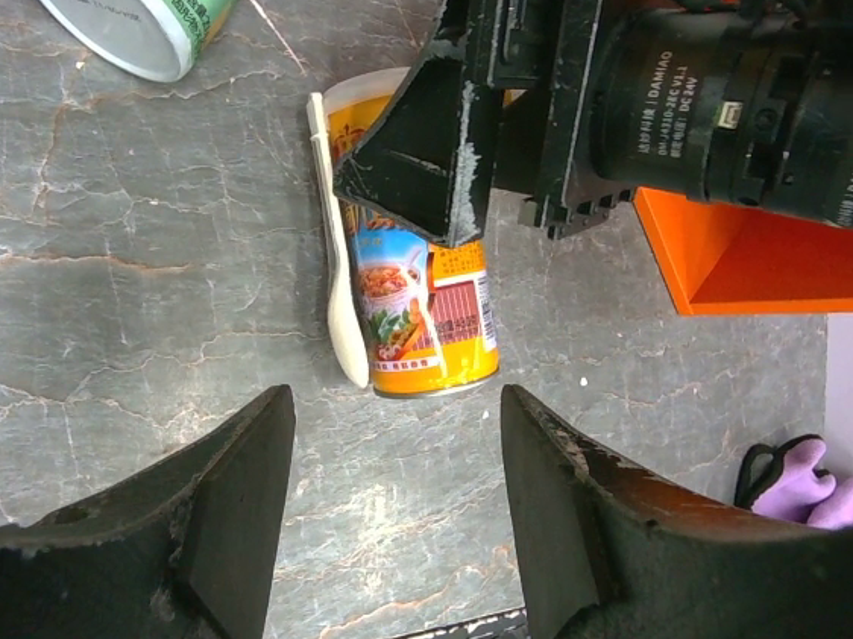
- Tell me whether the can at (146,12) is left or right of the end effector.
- The can at (146,12)? left.
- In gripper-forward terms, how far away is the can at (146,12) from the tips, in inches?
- Something like 4.9 in.
